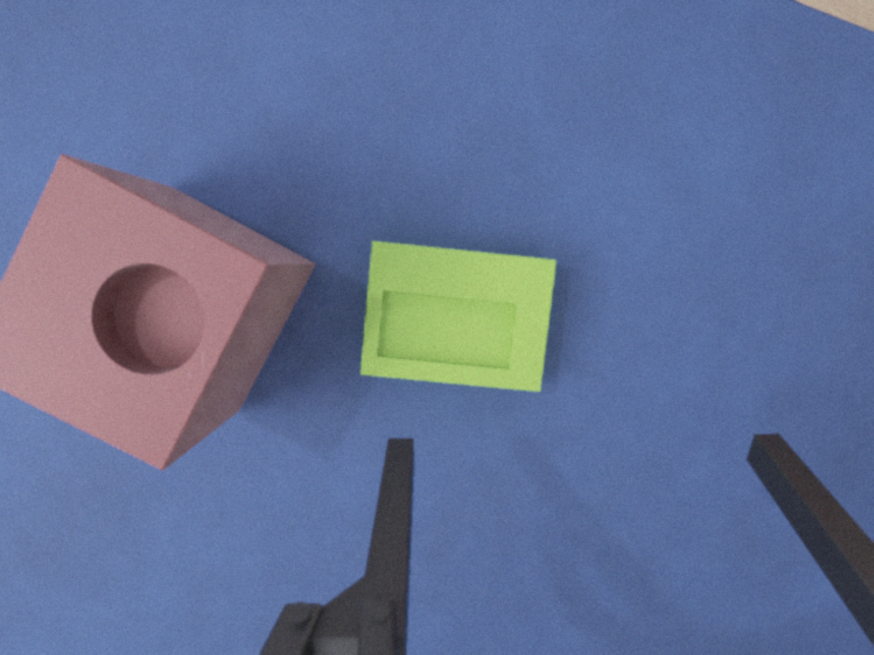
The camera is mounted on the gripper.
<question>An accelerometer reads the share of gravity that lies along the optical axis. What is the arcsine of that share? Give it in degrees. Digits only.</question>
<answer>84</answer>
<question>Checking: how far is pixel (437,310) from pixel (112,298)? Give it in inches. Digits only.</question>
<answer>4.3</answer>
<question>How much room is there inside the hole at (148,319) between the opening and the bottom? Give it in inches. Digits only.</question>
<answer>0.5</answer>
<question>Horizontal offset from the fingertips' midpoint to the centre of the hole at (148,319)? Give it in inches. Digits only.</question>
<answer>5.0</answer>
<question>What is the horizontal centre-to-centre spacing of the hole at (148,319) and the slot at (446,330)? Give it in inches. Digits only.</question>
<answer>3.5</answer>
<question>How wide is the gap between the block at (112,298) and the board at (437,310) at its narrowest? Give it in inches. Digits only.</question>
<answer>0.9</answer>
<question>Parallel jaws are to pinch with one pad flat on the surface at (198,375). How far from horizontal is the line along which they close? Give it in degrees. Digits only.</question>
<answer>90</answer>
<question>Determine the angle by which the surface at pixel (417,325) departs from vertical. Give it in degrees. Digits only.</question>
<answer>90</answer>
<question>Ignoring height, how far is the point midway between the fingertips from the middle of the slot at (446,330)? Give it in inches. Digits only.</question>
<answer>1.7</answer>
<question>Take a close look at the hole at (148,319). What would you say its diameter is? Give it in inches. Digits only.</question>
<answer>1.3</answer>
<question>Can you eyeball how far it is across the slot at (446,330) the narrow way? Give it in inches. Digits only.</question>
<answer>1.0</answer>
